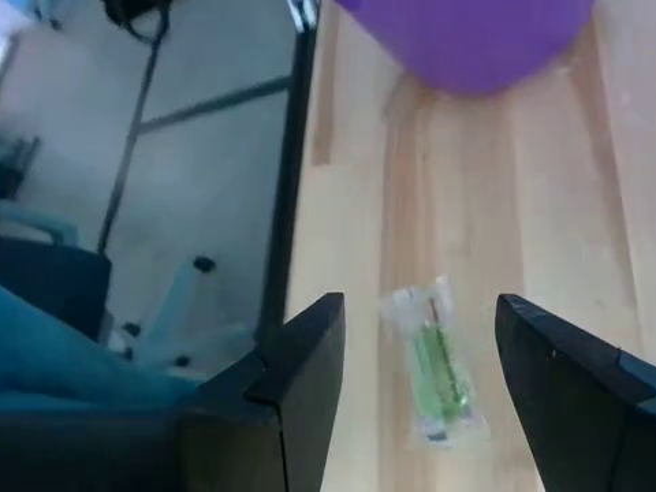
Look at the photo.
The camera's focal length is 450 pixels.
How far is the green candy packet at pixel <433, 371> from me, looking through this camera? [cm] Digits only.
21.5
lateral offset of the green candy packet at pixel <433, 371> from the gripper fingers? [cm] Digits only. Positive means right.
1.0
